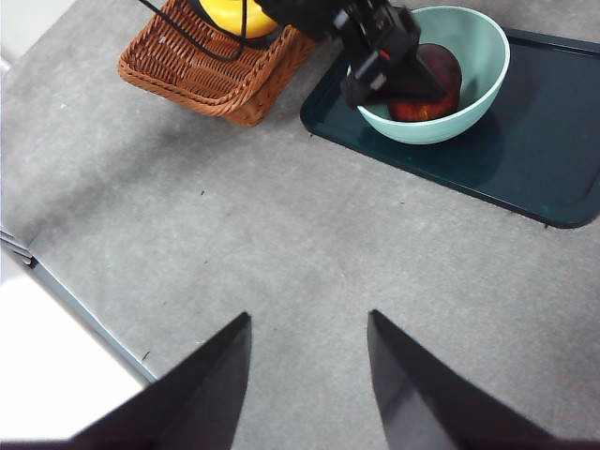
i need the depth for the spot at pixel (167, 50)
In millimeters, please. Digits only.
488
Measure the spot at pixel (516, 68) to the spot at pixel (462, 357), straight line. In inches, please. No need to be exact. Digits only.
10
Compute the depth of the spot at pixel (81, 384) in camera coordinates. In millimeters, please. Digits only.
368
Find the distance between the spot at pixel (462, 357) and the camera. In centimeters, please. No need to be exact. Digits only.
28
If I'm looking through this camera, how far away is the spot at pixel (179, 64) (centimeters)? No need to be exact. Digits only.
50
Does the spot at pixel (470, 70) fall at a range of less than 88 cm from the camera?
yes
